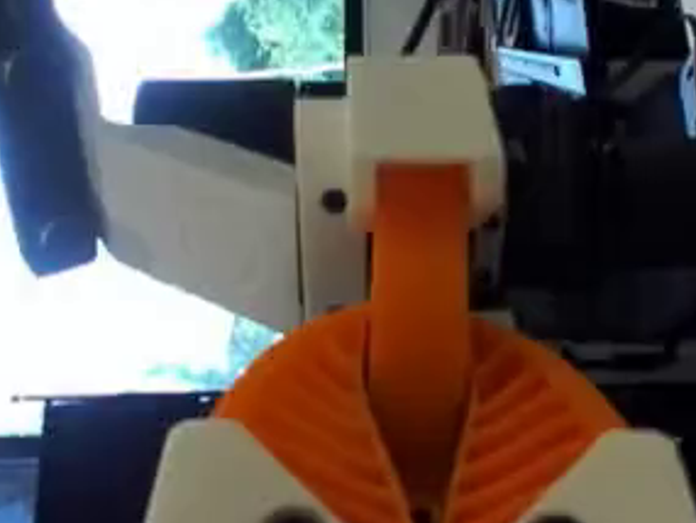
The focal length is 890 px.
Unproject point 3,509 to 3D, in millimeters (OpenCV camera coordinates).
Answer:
(-869, 630, 2292)

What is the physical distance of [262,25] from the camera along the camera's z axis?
312.1 cm

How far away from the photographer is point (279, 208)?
11.28 inches

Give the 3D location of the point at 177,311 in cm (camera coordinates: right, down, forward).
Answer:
(-49.4, 14.7, 262.9)

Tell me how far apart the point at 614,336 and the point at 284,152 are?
1.68 m

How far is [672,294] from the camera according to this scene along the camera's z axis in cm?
182.5

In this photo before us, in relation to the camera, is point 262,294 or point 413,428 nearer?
point 413,428

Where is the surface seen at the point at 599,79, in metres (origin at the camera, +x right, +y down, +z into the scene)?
(0.210, -0.152, 0.741)

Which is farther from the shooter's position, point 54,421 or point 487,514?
point 54,421

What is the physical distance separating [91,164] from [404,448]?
216mm

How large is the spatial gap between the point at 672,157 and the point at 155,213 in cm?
23.3

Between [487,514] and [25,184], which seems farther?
[25,184]

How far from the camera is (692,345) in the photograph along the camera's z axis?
76.69 inches

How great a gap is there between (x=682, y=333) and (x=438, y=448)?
6.119ft

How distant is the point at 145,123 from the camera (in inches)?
13.02

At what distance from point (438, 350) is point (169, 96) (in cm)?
22.3

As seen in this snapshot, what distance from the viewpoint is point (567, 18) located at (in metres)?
0.81

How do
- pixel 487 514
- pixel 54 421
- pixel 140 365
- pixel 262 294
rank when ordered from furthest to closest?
pixel 140 365 → pixel 54 421 → pixel 262 294 → pixel 487 514

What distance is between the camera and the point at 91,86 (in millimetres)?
319

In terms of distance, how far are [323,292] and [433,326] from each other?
12.1cm

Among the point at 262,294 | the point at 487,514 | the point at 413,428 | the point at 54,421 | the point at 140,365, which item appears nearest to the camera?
the point at 487,514

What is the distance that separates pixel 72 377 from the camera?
253.9 centimetres

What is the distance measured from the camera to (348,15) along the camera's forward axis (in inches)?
118.83
